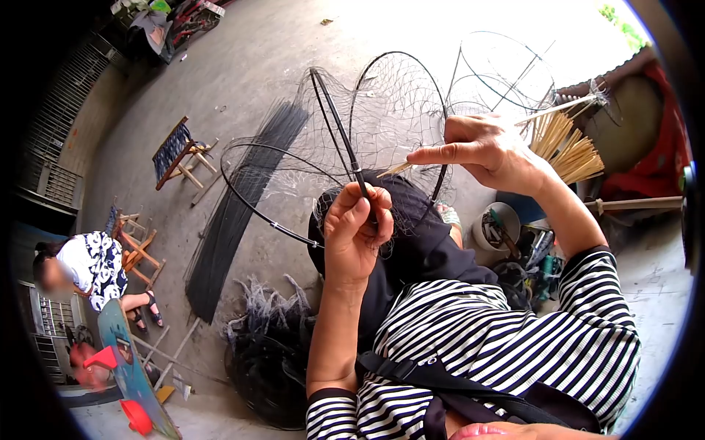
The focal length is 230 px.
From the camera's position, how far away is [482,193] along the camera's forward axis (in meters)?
0.771

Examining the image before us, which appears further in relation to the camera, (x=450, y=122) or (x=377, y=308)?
(x=377, y=308)

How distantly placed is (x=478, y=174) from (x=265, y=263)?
2.776 feet

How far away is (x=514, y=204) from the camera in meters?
0.716

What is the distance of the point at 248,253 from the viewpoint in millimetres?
873

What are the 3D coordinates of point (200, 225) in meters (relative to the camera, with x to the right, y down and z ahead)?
(-0.781, 0.029, 0.955)

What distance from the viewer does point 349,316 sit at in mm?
289

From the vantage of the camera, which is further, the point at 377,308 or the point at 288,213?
the point at 288,213

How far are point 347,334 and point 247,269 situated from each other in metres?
0.717

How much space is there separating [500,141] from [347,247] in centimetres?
18.9

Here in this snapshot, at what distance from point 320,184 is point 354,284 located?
26.5cm

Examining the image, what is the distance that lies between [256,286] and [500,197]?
1.016 metres

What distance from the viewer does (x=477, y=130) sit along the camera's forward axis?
0.181 meters

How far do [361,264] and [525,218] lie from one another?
800 millimetres

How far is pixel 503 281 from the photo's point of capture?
2.195 ft

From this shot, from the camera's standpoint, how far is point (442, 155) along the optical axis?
0.192 meters

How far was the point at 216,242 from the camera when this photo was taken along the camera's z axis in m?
0.878

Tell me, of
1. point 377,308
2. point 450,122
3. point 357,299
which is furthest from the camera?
point 377,308

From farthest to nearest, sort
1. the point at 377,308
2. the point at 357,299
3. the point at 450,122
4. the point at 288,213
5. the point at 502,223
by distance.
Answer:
the point at 288,213 > the point at 502,223 > the point at 377,308 > the point at 357,299 > the point at 450,122

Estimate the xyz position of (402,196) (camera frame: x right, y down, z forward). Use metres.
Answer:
(0.087, -0.042, 0.403)

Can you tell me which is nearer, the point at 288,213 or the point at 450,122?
the point at 450,122

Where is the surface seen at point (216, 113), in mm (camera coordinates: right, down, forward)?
(-875, -670, 1124)

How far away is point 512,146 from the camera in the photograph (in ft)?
0.557
